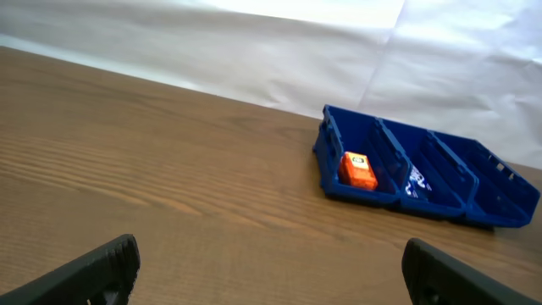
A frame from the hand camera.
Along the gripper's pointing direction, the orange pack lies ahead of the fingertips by 26.7 cm.
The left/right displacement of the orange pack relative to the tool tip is 11.1 cm to the right.
